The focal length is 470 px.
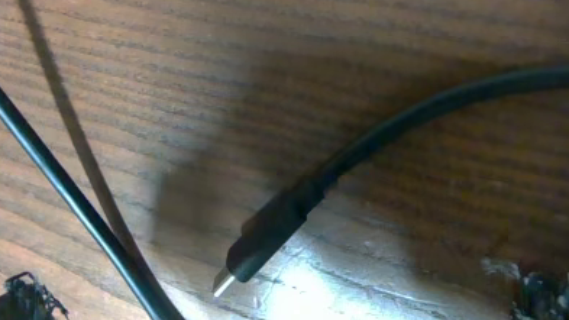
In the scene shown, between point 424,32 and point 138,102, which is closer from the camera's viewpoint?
point 424,32

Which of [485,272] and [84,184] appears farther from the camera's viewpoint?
[84,184]

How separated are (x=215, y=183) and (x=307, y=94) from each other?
32 mm

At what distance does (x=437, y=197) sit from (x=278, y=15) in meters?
0.053

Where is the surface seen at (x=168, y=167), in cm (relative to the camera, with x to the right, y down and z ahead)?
(-2.9, 0.2, 11.8)

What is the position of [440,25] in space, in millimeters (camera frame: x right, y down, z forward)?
(32, -27, 96)

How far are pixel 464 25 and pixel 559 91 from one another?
0.022 meters

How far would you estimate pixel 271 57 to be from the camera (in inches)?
4.21

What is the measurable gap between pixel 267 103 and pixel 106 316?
76mm

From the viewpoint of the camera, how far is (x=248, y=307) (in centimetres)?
11.7

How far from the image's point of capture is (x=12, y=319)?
82 millimetres

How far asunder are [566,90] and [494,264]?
37mm

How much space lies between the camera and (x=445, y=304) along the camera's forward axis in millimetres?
103

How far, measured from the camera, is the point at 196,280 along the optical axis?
0.120 meters

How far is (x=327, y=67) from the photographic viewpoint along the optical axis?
103mm

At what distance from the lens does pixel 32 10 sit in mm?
124

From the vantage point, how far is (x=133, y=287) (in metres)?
0.124

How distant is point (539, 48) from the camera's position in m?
0.091

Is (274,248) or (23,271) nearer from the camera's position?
(274,248)

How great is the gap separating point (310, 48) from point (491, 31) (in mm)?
37

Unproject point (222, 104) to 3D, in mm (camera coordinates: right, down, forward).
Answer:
(-15, -13, 112)
